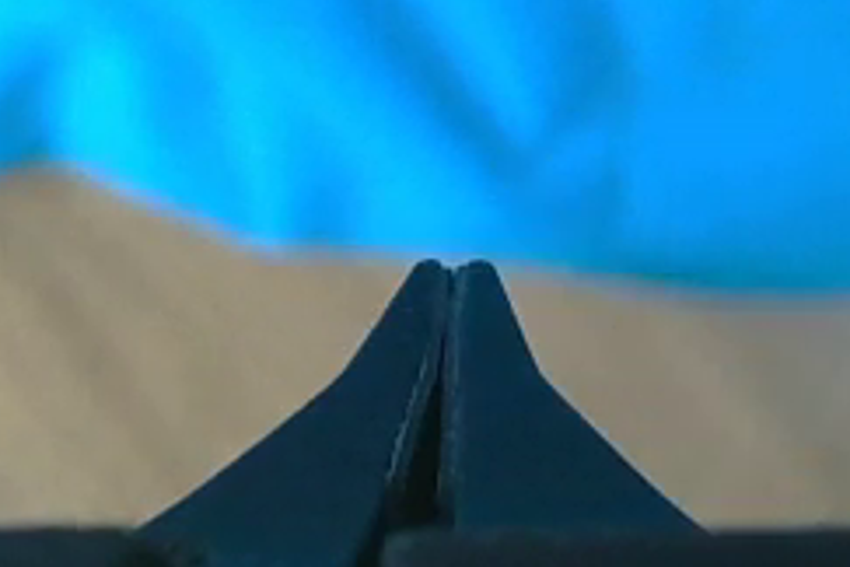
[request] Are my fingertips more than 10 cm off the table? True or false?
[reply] False
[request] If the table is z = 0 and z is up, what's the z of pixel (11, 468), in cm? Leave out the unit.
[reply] 0
